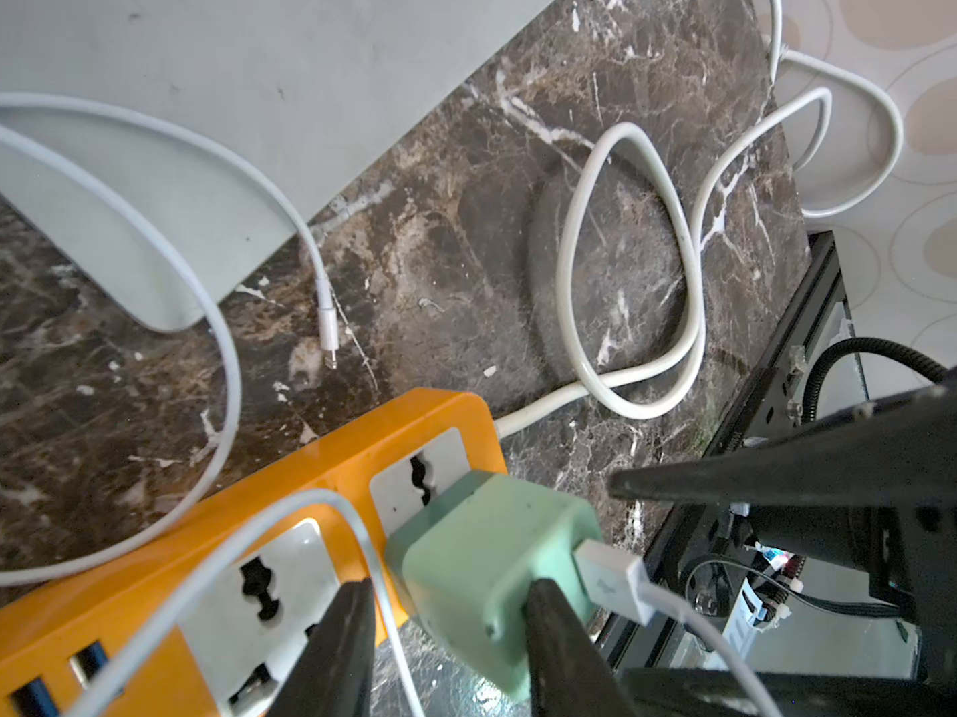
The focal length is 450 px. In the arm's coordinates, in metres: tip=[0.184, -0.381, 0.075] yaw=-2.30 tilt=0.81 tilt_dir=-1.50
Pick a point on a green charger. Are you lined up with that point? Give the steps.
Green charger: at (484, 562)
Spot straight below the gripper: (445, 604)
Offset right in the image ≈ 0.010 m
Offset up in the image ≈ 0.007 m
Image right, in the arm's axes = (cos(yaw), sin(yaw)) = (cos(-2.30), sin(-2.30)) = (-0.666, -0.746)
Image up, in the arm's axes = (-sin(yaw), cos(yaw)) = (0.746, -0.666)
Move = offset right × image right + offset up × image up = 0.010 × (-0.666, -0.746) + 0.007 × (0.746, -0.666) = (-0.001, -0.012) m
Goal = tip + move = (0.184, -0.381) + (-0.001, -0.012) = (0.183, -0.393) m
Length of the move = √((-0.001)² + (-0.012)²) = 0.012 m
Lined up (within 0.02 m)? 0.012 < 0.02, so yes
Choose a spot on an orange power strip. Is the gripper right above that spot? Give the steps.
Orange power strip: at (19, 637)
Spot straight below the gripper: (445, 604)
Offset right in the image ≈ -0.072 m
Offset up in the image ≈ -0.002 m
Image right, in the arm's axes = (cos(yaw), sin(yaw)) = (cos(-2.30), sin(-2.30)) = (-0.666, -0.746)
Image up, in the arm's axes = (-sin(yaw), cos(yaw)) = (0.746, -0.666)
Move = offset right × image right + offset up × image up = -0.072 × (-0.666, -0.746) + (-0.002) × (0.746, -0.666) = (0.046, 0.055) m
Goal = tip + move = (0.184, -0.381) + (0.046, 0.055) = (0.230, -0.326) m
Length of the move = √(0.046² + 0.055²) = 0.072 m
Lined up (within 0.02 m)? 0.072 ≥ 0.02, so no
